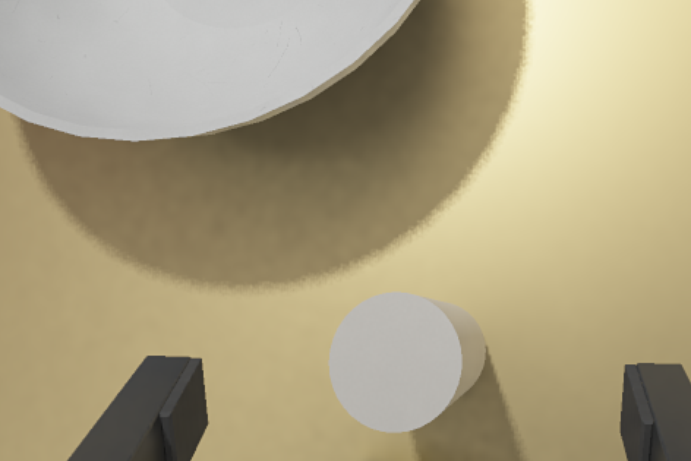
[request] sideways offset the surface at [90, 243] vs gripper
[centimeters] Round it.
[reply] Left 12 centimeters.
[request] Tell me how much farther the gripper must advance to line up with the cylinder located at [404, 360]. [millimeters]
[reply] 35 millimeters.
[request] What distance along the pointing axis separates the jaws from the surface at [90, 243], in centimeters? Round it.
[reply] 13 centimeters.
